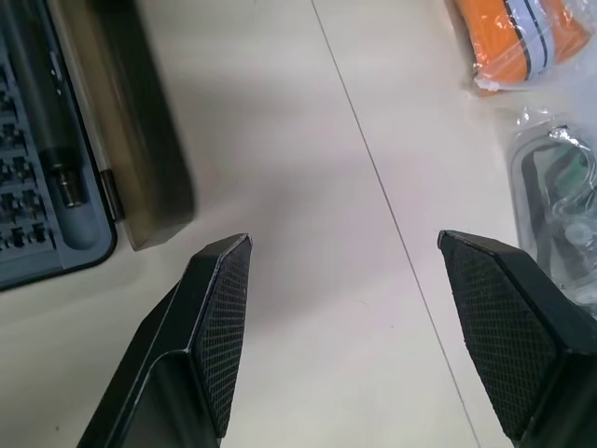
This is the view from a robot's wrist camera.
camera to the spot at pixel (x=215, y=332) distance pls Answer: ~70 millimetres
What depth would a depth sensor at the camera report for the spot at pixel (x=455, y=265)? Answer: ~93 millimetres
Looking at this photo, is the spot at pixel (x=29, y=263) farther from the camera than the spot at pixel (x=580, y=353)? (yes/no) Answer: Yes
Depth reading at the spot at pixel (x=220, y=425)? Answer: ~70 millimetres
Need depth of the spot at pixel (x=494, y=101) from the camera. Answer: ~427 millimetres
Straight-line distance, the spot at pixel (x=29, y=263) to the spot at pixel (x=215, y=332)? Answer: ~141 millimetres
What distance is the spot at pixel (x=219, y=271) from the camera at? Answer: ~74 millimetres
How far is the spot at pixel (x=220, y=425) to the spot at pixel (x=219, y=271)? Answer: ~29 millimetres
